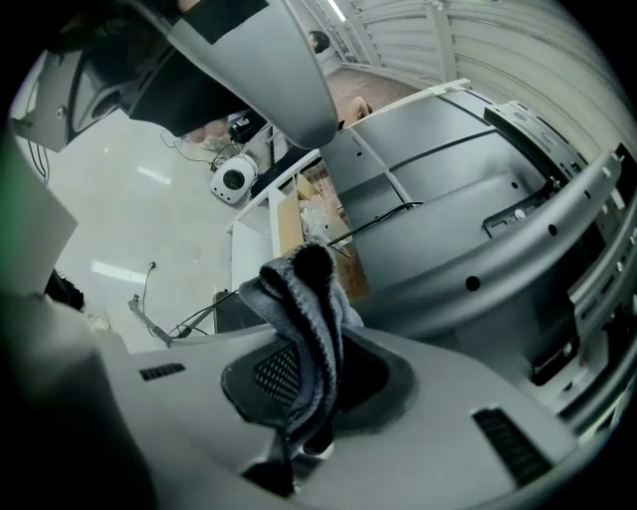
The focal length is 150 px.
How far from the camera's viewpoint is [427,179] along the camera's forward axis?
0.23 meters

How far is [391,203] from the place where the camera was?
0.24m

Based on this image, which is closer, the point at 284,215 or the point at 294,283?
the point at 294,283

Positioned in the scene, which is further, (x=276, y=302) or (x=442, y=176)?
(x=442, y=176)

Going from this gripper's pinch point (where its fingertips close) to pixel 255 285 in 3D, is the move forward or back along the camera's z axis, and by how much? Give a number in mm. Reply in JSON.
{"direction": "back", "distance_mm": 19}

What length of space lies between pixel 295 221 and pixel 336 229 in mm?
205

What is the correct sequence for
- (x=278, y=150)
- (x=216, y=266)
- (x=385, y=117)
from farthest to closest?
(x=278, y=150) → (x=216, y=266) → (x=385, y=117)

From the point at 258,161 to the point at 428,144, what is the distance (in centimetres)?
253.7

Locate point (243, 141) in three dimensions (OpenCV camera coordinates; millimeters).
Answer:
(-1166, -1620, 1794)

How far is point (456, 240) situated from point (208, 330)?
109.0 centimetres

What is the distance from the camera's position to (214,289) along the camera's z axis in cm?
87.5

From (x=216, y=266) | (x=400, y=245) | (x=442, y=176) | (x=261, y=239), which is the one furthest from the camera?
(x=261, y=239)

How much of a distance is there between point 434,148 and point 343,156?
7.89 inches

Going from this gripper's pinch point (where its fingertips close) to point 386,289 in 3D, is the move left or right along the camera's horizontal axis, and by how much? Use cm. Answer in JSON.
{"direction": "right", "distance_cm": 8.9}

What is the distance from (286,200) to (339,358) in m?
0.81

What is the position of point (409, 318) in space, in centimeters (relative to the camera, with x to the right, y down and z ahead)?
(10.4, 8.0, 15.5)

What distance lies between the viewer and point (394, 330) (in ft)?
0.52

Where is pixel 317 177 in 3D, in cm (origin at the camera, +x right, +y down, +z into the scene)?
(-5.7, -84.1, 162.6)

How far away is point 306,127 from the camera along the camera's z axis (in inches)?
2.17

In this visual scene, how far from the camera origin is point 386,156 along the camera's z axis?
0.949ft

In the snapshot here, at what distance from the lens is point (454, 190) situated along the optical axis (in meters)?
0.18

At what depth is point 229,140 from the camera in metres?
1.60

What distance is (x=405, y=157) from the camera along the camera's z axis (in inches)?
10.38

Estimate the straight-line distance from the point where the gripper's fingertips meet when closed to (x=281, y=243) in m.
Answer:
0.64

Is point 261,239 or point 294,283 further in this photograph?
point 261,239

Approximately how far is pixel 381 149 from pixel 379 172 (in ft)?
0.38

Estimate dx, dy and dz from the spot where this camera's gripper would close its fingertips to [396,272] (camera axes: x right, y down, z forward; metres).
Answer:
(0.103, -0.026, 0.074)
